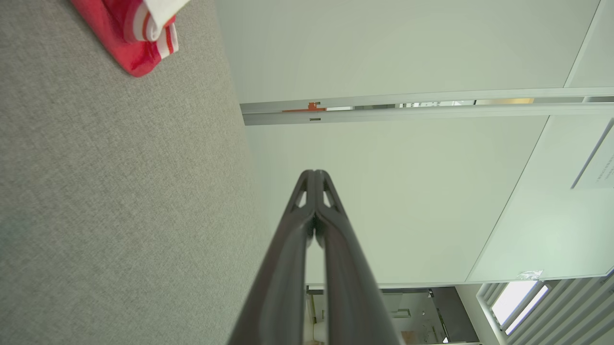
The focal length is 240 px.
[request] How far off is the spot at [280, 18] from whoever took this picture? Tell me briefly.
[reply] Maybe 592mm.
[request] Ranking the spot at [468, 168] and the spot at [251, 38] by distance from the camera, which comes out farther? Answer in a sentence.
[reply] The spot at [468, 168] is further.
[request] I'm checking: the spot at [392, 37] further than 1000mm from the camera? (Y/N)
[reply] N
[request] am i right that the spot at [248, 173] is further from camera than the spot at [203, 210]
(Y/N)
[reply] Y
[request] distance from the spot at [468, 168] to the spot at [203, 210]? Tell me briefly.
[reply] About 862mm.
[request] How far from the camera would you say the spot at [183, 253] is? Tell me briefly.
[reply] 231mm, roughly.
[request] How much is the distance from the spot at [280, 18] to the spot at [392, 37]? Tell me briefly.
[reply] Close to 293mm.
